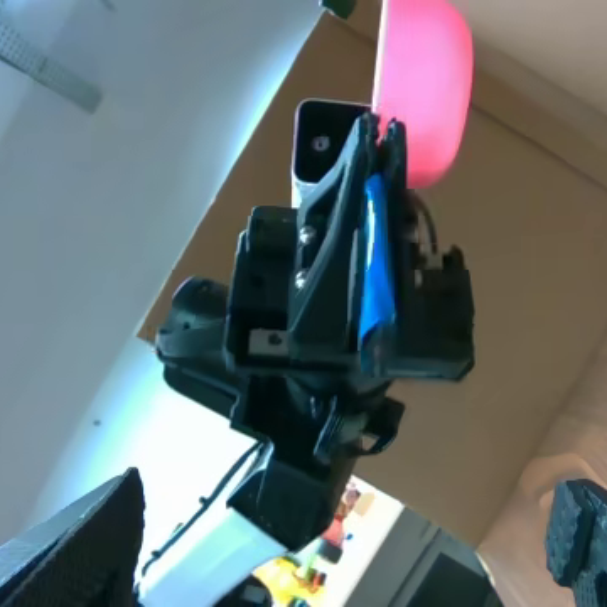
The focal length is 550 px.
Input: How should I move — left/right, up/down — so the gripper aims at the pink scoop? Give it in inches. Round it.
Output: right 1 / up 3
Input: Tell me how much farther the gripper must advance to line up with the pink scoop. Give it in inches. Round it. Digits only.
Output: 5
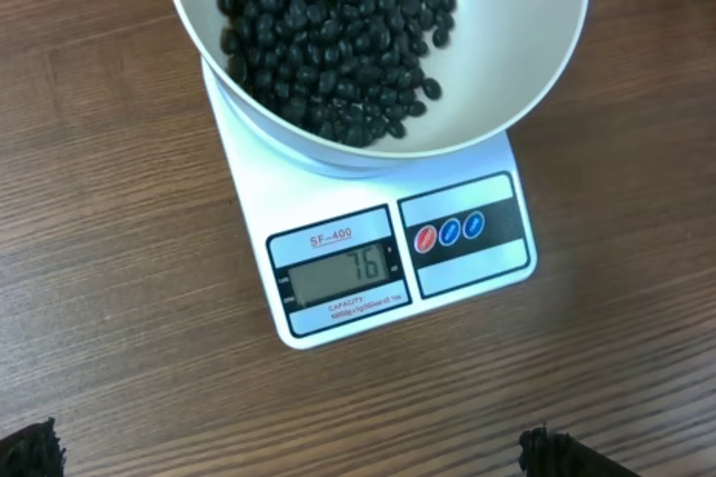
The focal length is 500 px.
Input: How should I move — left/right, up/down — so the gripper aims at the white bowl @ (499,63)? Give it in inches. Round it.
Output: right 4 / up 2
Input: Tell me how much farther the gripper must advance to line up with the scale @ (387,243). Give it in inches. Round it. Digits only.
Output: 7
